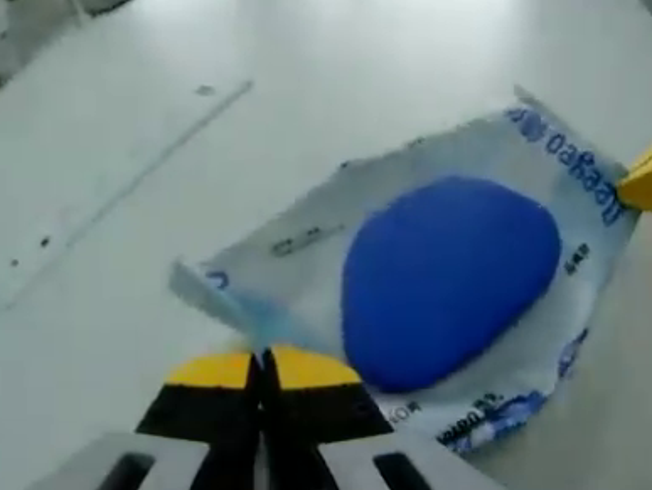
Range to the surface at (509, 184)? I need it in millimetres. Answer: Maybe 157 millimetres.
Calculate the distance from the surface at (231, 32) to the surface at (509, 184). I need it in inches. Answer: Roughly 15.0 inches in a straight line.
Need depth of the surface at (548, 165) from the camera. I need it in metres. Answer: That's 0.155 metres.
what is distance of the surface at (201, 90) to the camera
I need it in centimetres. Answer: Roughly 30.1 centimetres.
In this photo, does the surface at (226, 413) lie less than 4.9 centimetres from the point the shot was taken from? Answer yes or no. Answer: no
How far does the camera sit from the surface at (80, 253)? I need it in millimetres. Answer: Roughly 202 millimetres from the viewpoint.
